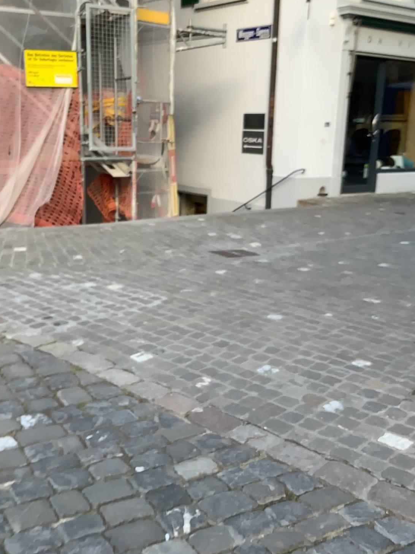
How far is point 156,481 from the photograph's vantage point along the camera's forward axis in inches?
86.2

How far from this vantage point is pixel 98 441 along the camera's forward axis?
2444 millimetres

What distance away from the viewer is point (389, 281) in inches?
194

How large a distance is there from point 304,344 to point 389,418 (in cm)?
94

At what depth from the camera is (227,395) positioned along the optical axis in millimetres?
2868

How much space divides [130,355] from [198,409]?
0.72m

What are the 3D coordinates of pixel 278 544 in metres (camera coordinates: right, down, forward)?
(0.21, 0.79, 1.86)

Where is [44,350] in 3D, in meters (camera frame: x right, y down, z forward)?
(-0.89, 0.40, 3.37)

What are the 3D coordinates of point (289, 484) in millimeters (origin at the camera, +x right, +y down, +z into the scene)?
(288, 724, 2179)

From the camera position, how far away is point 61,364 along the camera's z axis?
10.5ft

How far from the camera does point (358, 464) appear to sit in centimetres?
230

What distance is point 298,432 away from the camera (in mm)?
2532

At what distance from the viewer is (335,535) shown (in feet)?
6.25

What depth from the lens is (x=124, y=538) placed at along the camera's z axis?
1855 millimetres
